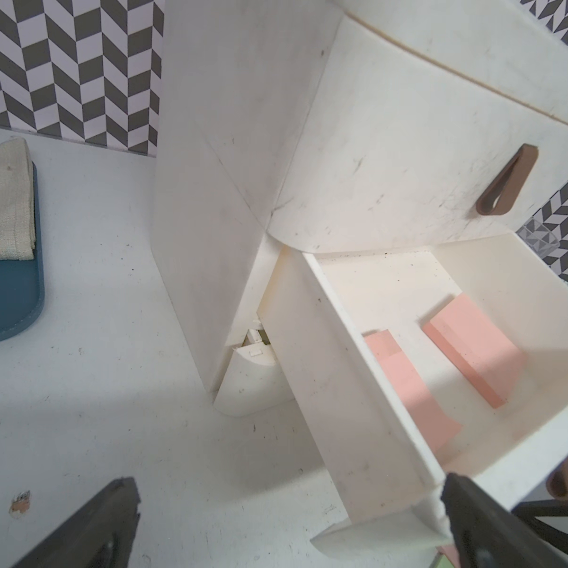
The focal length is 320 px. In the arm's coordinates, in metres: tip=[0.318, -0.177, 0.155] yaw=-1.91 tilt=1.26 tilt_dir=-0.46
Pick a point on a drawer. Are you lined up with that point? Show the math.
Drawer: at (332, 298)
Going straight down, the gripper lands at: (197, 559)
Gap right in the picture: about 0.024 m
Gap up in the picture: about 0.072 m
Picture right, in the arm's axes = (cos(yaw), sin(yaw)) = (cos(-1.91), sin(-1.91)) = (-0.333, -0.943)
Picture up, in the arm's axes = (-sin(yaw), cos(yaw)) = (0.943, -0.333)
Move = gap right * picture right + gap up * picture up = 0.024 * (-0.333, -0.943) + 0.072 * (0.943, -0.333) = (0.060, -0.047) m
New position = tip + move = (0.318, -0.177) + (0.060, -0.047) = (0.378, -0.224) m
Length of the move = sqrt(0.060^2 + (-0.047)^2) = 0.076 m
Lined up (within 0.02 m)? 0.076 >= 0.02, so no
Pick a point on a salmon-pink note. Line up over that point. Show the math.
Salmon-pink note: at (414, 391)
Going straight down, the gripper lands at: (197, 559)
Gap right in the picture: about 0.115 m
Gap up in the picture: about 0.077 m
Picture right, in the arm's axes = (cos(yaw), sin(yaw)) = (cos(-1.91), sin(-1.91)) = (-0.333, -0.943)
Picture up, in the arm's axes = (-sin(yaw), cos(yaw)) = (0.943, -0.333)
Move = gap right * picture right + gap up * picture up = 0.115 * (-0.333, -0.943) + 0.077 * (0.943, -0.333) = (0.034, -0.134) m
New position = tip + move = (0.318, -0.177) + (0.034, -0.134) = (0.352, -0.311) m
Length of the move = sqrt(0.034^2 + (-0.134)^2) = 0.138 m
Lined up before moving (within 0.02 m)? 0.138 >= 0.02, so no
